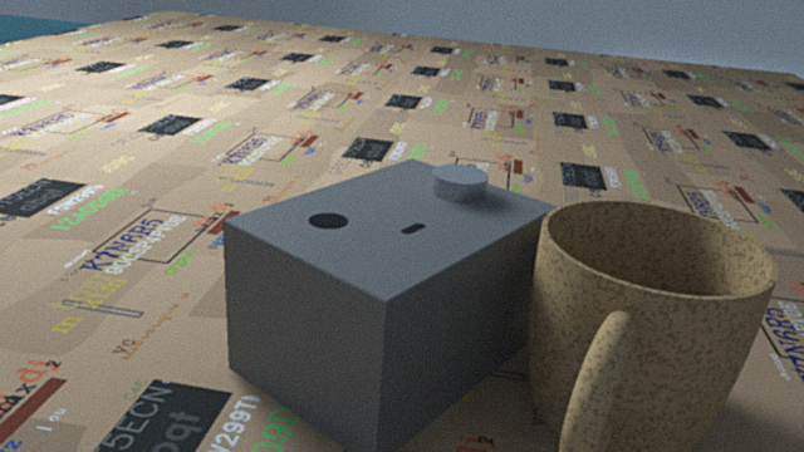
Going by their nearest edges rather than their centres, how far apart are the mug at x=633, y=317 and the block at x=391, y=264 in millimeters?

6

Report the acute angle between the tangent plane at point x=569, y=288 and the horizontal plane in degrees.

90

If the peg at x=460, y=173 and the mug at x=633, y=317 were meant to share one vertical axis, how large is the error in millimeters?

79

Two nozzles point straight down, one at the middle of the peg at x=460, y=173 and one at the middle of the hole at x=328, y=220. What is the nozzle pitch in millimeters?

61

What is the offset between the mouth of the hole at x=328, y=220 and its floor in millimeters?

6

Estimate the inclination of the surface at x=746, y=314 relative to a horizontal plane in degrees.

90

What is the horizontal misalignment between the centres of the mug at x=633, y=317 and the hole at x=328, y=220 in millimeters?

112

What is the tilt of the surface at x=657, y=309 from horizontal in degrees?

90

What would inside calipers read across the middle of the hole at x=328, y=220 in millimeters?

14

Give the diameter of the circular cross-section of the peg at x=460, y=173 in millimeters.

23

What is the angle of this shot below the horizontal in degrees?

24

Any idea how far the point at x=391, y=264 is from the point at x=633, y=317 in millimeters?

75

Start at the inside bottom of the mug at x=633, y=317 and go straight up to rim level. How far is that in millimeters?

64

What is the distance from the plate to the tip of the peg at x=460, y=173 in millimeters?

8

